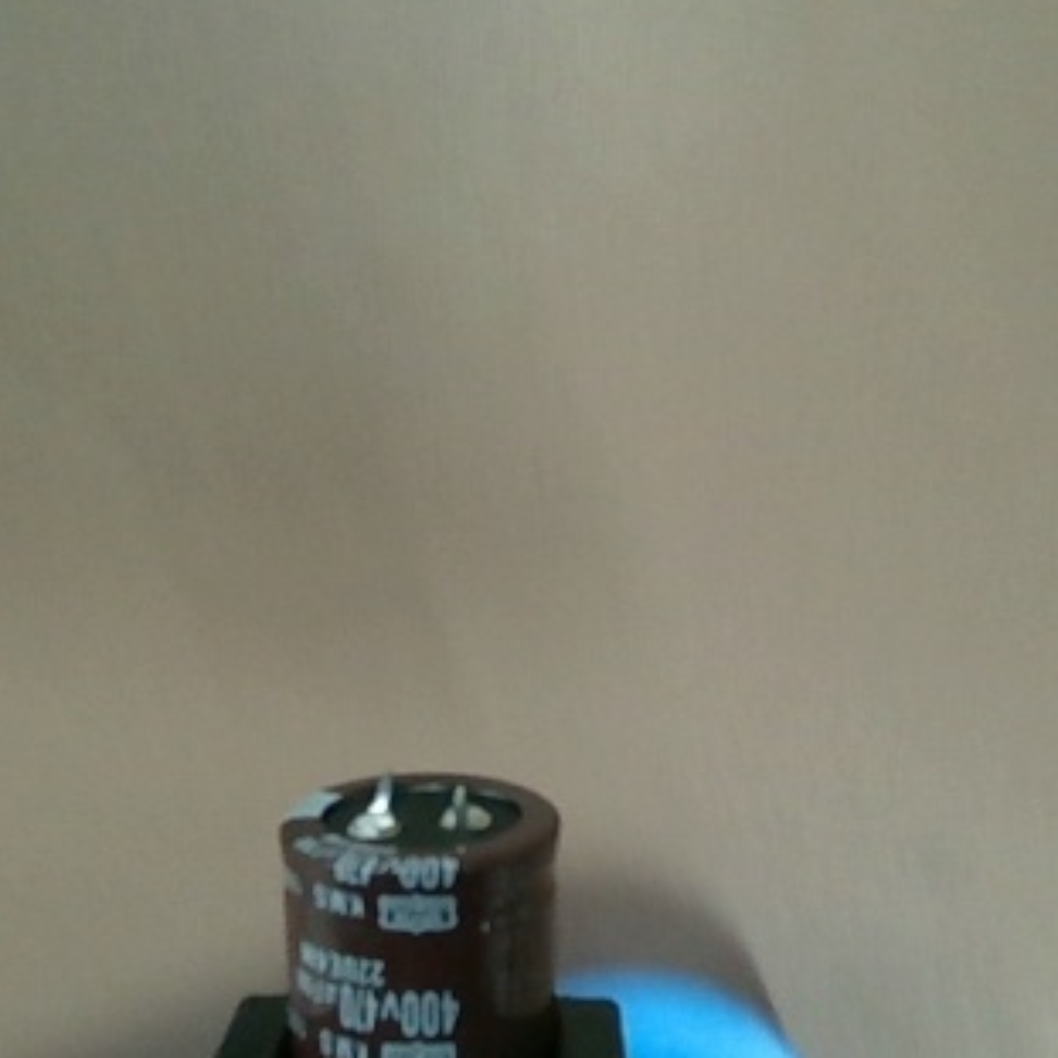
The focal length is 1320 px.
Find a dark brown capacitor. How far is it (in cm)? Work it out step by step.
Location: (416, 1018)
Endpoints: (287, 1018), (556, 1018)
Apparent size = 556 − 287 = 269 px
Physical size ≈ 2.9 cm
Depth = focal length × physical size / apparent size = 1320 × 2.9 / 269 = 14.2 cm
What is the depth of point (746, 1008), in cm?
26.5
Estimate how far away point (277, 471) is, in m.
0.263
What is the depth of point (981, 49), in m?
0.247
